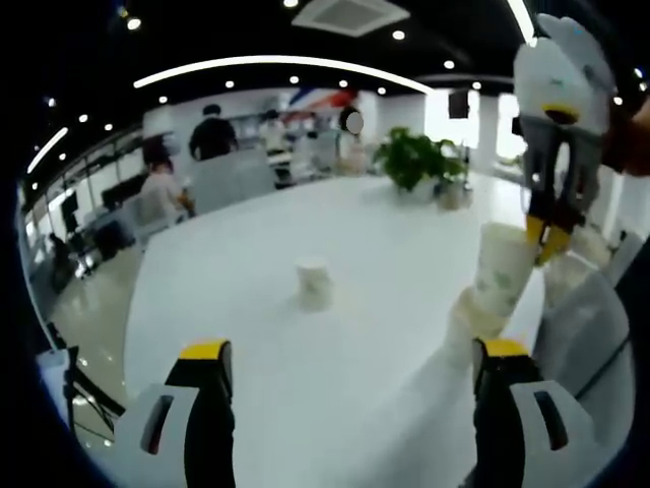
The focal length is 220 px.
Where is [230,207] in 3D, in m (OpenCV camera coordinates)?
(-0.564, -0.206, 0.928)

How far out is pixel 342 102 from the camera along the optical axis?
198.98 inches

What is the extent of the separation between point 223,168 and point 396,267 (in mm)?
982

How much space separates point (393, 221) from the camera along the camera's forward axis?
0.685 meters

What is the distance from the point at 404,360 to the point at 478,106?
6026 millimetres

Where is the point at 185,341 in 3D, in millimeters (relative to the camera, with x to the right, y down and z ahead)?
(-288, 162, 281)

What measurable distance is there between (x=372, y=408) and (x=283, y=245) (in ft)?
1.506

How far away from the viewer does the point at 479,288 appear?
0.606ft

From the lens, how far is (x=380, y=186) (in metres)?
1.081

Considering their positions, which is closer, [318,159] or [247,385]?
[247,385]

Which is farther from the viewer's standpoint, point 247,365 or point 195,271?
point 195,271

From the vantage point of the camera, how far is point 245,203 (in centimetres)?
95.2

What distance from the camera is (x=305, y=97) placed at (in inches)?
175.06

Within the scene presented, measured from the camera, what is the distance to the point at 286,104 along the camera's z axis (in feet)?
14.020

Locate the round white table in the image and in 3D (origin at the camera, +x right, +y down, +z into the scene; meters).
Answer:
[386, 234], at (0.113, -0.045, 0.603)

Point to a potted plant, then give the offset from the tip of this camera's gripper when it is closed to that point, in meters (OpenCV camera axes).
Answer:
(411, 163), offset (0.243, -0.371, 0.602)

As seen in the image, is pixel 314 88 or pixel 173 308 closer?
pixel 173 308

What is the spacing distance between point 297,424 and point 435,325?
253mm

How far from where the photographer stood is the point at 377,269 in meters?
0.459
